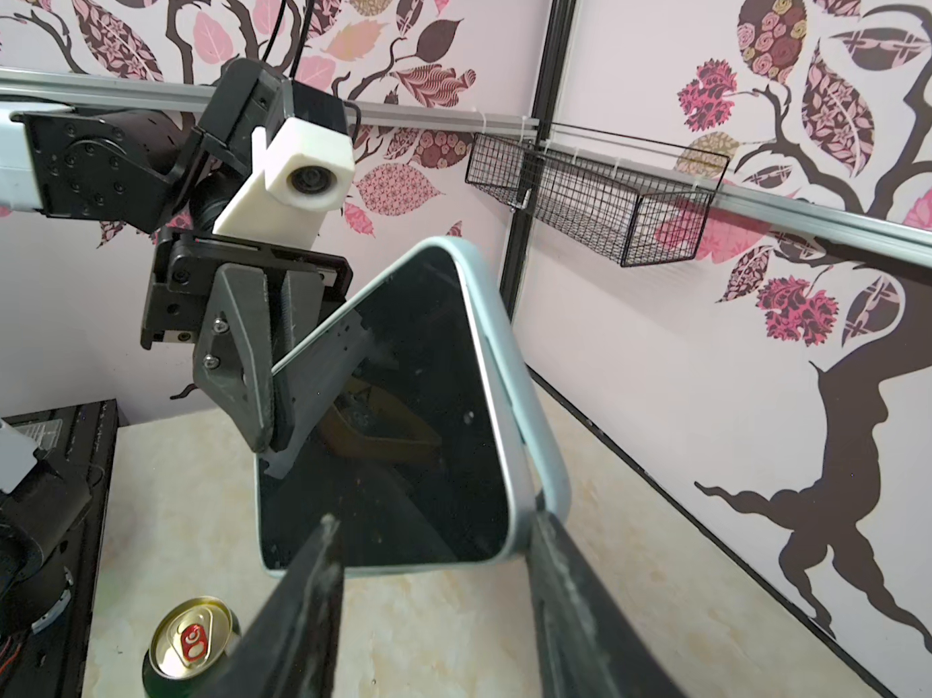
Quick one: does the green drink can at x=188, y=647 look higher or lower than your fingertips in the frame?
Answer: In the frame, the green drink can at x=188, y=647 appears lower than the fingertips.
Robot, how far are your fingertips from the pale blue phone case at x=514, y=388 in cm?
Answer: The pale blue phone case at x=514, y=388 is 3.4 centimeters away.
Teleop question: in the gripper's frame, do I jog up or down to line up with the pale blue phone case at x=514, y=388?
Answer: In gripper coordinates, pointing straight at the pale blue phone case at x=514, y=388 requires the gripper to move up.
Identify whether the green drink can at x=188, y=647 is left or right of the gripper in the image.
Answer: Pretty sure it's left.
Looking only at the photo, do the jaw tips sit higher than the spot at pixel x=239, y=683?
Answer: Yes.
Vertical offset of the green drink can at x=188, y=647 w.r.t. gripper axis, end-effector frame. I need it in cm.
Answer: Move 27.4 centimeters down.
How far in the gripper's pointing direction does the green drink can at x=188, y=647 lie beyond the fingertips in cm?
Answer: 11.9 centimeters along the approach axis.
